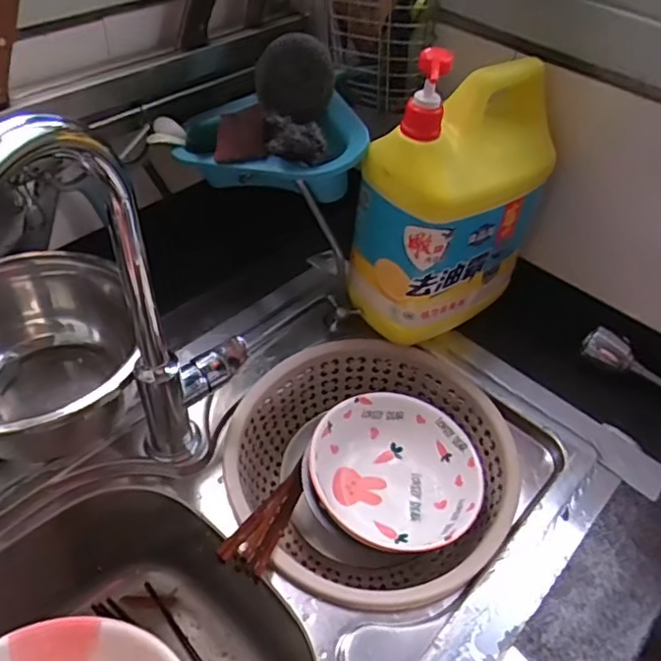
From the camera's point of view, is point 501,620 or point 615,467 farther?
point 615,467

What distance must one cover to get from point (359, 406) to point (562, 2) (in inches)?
18.26

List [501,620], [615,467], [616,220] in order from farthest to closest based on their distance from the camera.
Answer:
[616,220] → [615,467] → [501,620]

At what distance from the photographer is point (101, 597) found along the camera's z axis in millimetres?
683

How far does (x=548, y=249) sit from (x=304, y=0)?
545mm

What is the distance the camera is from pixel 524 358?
0.74m

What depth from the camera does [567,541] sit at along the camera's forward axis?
0.58 metres

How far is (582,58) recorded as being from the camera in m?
0.62

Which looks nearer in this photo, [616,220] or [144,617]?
[144,617]

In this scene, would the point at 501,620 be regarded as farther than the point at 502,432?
No

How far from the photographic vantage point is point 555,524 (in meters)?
0.59

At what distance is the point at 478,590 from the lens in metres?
0.54

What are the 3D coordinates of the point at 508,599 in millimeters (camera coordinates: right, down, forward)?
(156, 237, 533)

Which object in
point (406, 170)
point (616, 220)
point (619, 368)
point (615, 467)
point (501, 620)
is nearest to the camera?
point (501, 620)

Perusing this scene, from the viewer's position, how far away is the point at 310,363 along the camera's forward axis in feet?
2.35

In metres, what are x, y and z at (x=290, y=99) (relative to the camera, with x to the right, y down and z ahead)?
(-0.042, -0.241, 0.632)

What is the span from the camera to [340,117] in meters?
0.63

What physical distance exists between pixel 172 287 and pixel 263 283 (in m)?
0.12

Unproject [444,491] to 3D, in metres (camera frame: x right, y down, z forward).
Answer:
(0.120, 0.169, 0.637)

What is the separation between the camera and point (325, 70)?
2.012 ft

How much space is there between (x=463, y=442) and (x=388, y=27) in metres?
0.45

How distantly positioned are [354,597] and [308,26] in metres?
0.66

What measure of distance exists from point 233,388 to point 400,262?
0.23 m
